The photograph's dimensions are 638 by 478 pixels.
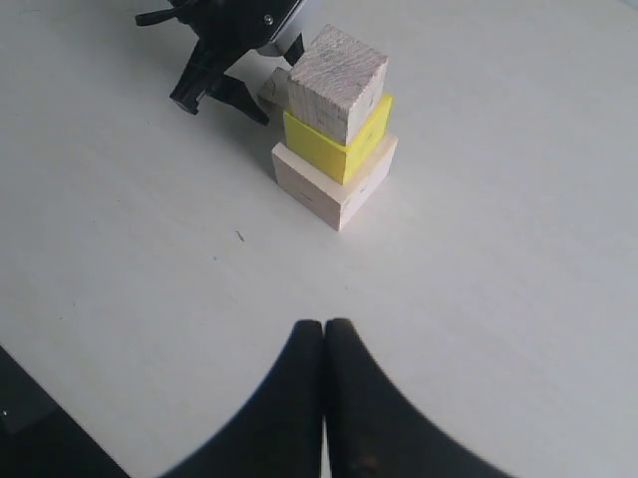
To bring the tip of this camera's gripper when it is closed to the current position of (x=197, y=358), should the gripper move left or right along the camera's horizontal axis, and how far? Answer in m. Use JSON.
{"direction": "left", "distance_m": 0.111}

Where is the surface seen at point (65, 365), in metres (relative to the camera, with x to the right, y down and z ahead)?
(-0.230, 0.134, 0.453)

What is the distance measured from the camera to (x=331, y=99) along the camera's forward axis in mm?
317

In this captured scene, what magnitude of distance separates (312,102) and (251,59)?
0.260 m

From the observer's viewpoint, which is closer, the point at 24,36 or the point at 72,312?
the point at 72,312

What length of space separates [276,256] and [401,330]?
0.451 ft

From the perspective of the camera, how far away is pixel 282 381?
0.286 ft

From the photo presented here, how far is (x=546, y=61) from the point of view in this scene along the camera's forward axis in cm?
55.0

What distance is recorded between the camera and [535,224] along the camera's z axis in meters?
0.486

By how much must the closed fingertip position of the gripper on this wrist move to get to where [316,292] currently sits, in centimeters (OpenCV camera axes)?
(-0.2, 3.7, 34.9)

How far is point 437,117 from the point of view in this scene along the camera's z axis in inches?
20.86

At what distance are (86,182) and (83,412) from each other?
225mm

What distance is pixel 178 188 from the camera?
509 millimetres

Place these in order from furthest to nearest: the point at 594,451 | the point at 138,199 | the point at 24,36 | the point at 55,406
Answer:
the point at 24,36 > the point at 138,199 > the point at 55,406 > the point at 594,451

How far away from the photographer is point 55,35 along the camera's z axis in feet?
1.890

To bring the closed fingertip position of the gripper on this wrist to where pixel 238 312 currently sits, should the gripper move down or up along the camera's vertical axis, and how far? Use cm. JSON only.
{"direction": "down", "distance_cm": 5.5}

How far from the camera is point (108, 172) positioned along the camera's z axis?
0.517 m

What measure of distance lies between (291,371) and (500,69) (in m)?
0.539

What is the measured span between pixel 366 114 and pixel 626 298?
0.311m

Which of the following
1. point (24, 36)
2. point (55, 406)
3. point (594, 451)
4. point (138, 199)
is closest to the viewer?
point (594, 451)

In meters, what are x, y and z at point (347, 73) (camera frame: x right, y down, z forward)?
(0.020, -0.096, 0.322)

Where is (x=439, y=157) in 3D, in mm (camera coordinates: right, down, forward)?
(127, -64, 513)

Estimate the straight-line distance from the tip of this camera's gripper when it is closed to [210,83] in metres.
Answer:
0.315

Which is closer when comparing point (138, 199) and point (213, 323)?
point (213, 323)

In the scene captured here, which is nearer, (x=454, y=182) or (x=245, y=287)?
(x=245, y=287)

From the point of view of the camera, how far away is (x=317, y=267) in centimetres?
47.7

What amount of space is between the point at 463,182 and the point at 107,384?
39.0cm
